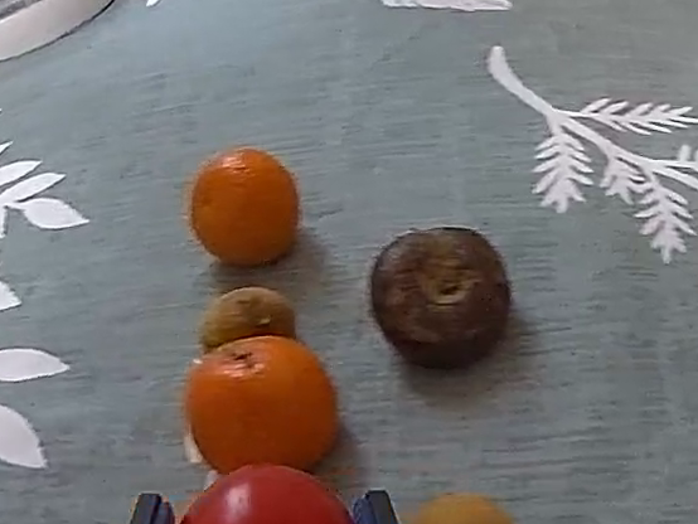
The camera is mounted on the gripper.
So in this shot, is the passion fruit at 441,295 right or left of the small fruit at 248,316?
right
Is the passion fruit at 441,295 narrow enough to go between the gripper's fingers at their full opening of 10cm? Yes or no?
yes
